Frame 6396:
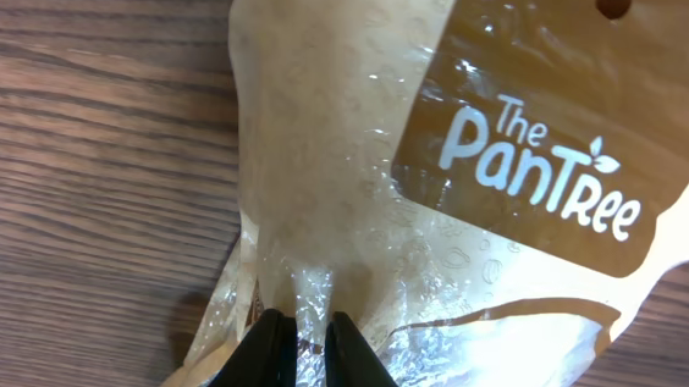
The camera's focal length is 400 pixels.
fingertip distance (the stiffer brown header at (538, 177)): 0.063 m
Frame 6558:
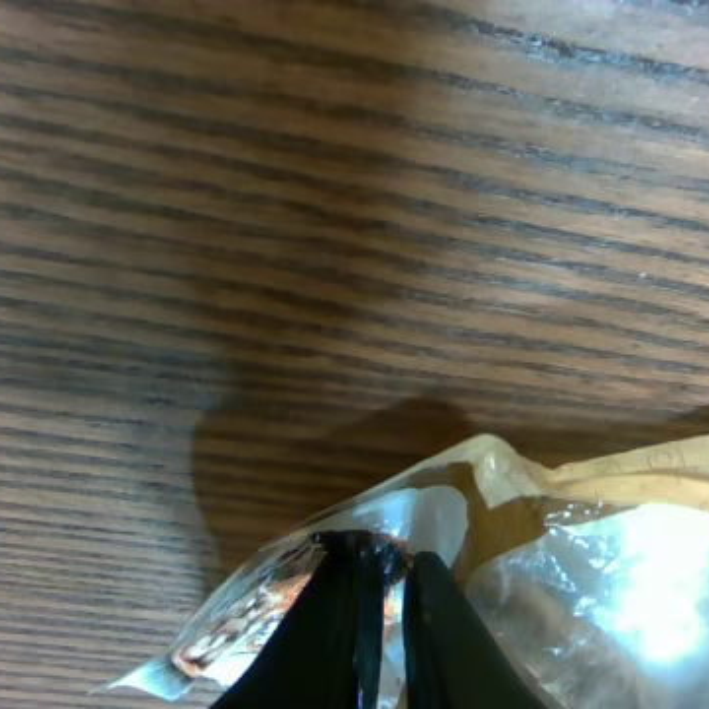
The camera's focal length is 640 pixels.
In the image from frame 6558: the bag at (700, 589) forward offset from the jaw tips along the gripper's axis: 0.007 m
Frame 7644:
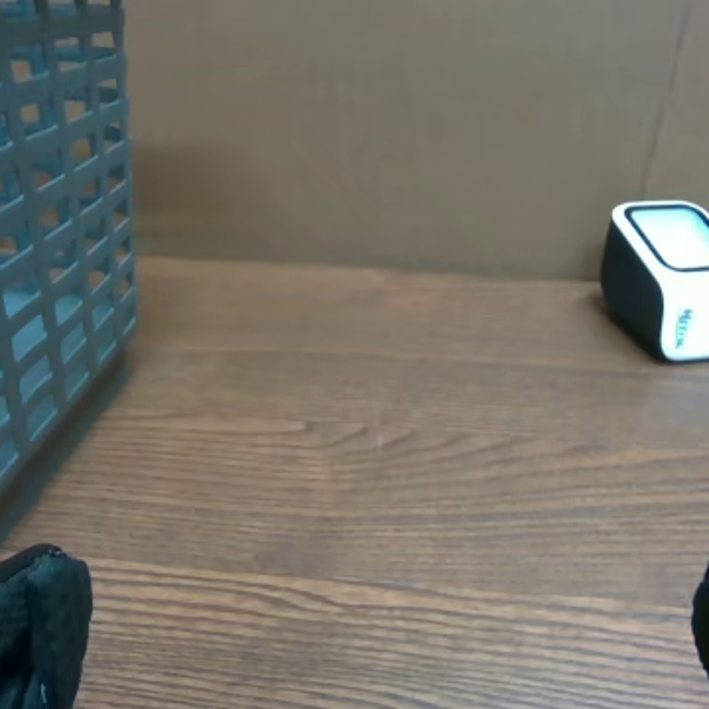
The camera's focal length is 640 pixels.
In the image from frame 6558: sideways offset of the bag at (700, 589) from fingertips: right 0.053 m
